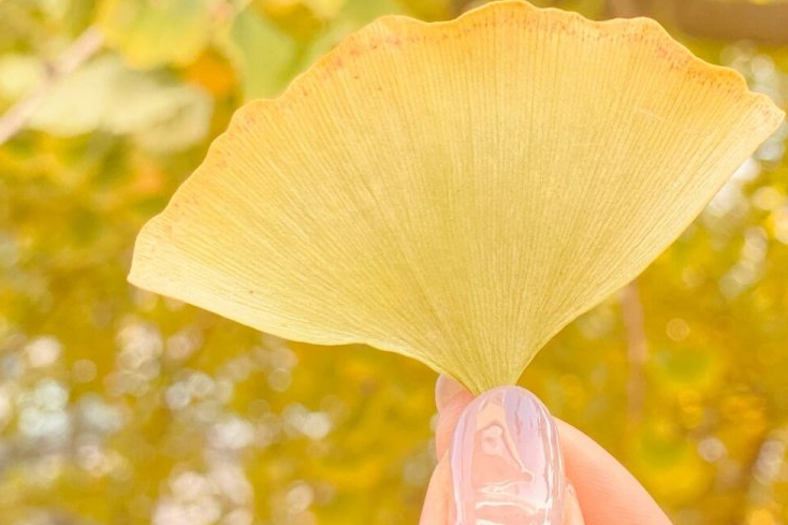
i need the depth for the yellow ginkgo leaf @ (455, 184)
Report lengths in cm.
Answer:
About 15.0 cm from the camera.
